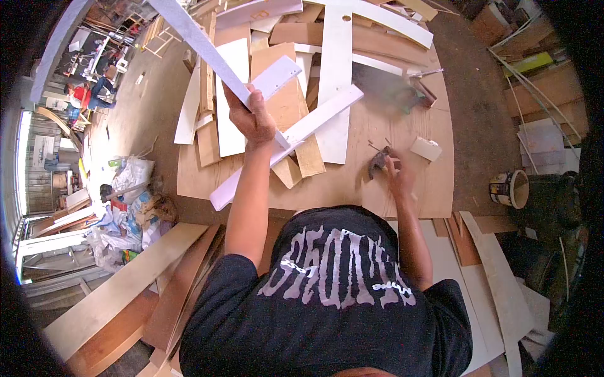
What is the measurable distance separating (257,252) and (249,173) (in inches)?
6.63

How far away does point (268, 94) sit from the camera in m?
0.624

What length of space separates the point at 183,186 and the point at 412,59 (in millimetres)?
1146

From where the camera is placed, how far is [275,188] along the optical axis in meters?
0.691

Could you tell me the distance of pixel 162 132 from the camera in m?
1.791

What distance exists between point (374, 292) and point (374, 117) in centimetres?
59.0

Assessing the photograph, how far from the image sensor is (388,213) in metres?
0.637

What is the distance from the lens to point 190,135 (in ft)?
2.421

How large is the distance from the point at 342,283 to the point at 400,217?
10.36 inches

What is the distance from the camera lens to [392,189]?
0.495 m

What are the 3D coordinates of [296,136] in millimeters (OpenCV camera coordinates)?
(-11, -135, 567)

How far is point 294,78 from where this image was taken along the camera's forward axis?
2.024 feet

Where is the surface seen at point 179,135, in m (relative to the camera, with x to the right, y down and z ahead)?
(-0.569, -0.221, 0.771)

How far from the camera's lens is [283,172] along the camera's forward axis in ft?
2.213

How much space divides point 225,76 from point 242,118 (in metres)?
0.103

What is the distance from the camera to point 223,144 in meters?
0.692

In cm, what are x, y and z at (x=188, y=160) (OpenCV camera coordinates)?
(-52.6, -10.1, 79.9)

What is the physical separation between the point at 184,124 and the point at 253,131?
2.102ft
